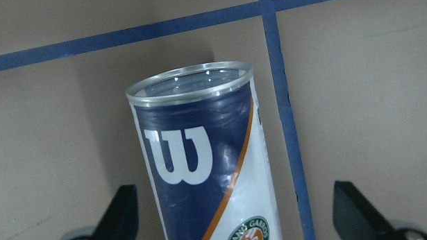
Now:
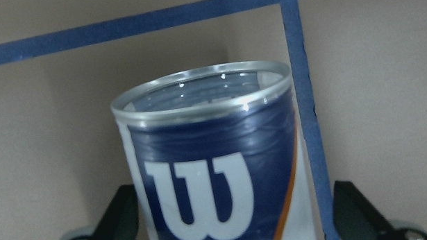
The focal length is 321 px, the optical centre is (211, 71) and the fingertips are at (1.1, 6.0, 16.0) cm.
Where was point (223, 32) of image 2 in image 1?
[217, 38]
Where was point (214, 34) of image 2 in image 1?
[210, 39]
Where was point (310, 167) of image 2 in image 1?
[284, 142]
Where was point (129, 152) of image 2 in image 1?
[136, 123]
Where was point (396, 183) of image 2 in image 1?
[354, 157]
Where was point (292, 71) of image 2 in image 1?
[271, 68]
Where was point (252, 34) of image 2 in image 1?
[239, 39]
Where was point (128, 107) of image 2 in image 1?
[138, 94]
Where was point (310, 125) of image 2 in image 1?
[284, 109]
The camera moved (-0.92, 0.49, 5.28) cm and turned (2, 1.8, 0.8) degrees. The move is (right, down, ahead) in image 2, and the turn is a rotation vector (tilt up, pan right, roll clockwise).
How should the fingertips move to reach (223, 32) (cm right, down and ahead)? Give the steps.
Same point in image 1: (217, 38)
Lens distortion: small
With the camera's turn undone = (217, 38) rotated by (-2, -1.8, -0.8) degrees = (207, 49)
Shift in y = 49 - 32 = 17 px
Pixels from centre = 49 - 71 = -22 px
Depth = (focal length × move down - pixels from centre × move ahead) / shift = (321 × 0.49 - (-22) × 5.28) / 17 = (157.29 - (-116.16)) / 17 = 273.45 / 17 = 16.1 cm
Right of the camera = (x - centre x) × depth / focal length = (223 - 211) × 16.1 / 321 = 0.6 cm
Down from the camera = (y - centre y) × depth / focal length = (32 - 71) × 16.1 / 321 = -2.0 cm
Offset = (right, down, depth) - fingertips = (0.6, -2.0, 16.1) - (1.1, 6.0, 16.0) = (-0.5, -8.0, 0.1) cm
Would the fingertips close on that exact spot? no
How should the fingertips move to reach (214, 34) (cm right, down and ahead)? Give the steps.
Same point in image 1: (210, 39)
Lens distortion: small
With the camera's turn undone = (210, 39) rotated by (-2, -1.8, -0.8) degrees = (200, 50)
Shift in y = 50 - 34 = 16 px
Pixels from centre = 50 - 71 = -21 px
Depth = (focal length × move down - pixels from centre × move ahead) / shift = (321 × 0.49 - (-21) × 5.28) / 16 = (157.29 - (-110.88)) / 16 = 268.17 / 16 = 16.8 cm
Right of the camera = (x - centre x) × depth / focal length = (214 - 211) × 16.8 / 321 = 0.2 cm
Down from the camera = (y - centre y) × depth / focal length = (34 - 71) × 16.8 / 321 = -1.9 cm
Offset = (right, down, depth) - fingertips = (0.2, -1.9, 16.8) - (1.1, 6.0, 16.0) = (-0.9, -7.9, 0.8) cm
Would the fingertips close on that exact spot? no
